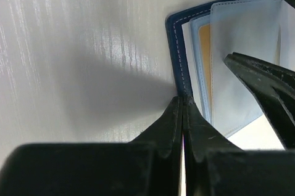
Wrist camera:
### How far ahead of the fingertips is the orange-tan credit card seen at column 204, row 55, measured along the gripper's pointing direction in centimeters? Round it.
2 centimeters

